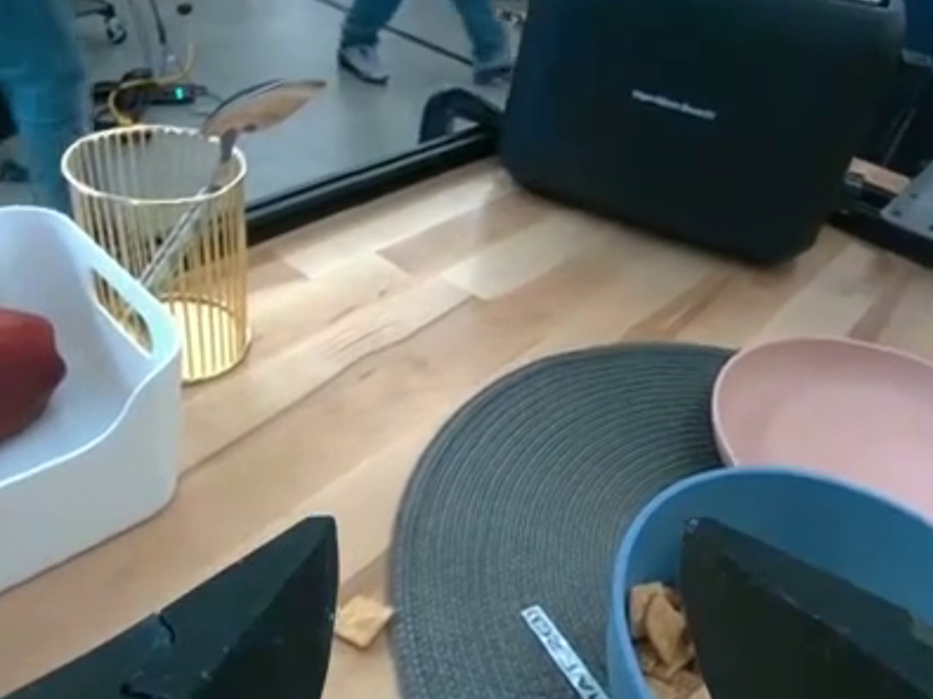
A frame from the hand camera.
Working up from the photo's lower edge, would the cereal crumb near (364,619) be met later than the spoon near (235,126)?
no
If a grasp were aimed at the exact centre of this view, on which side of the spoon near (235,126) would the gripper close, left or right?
right
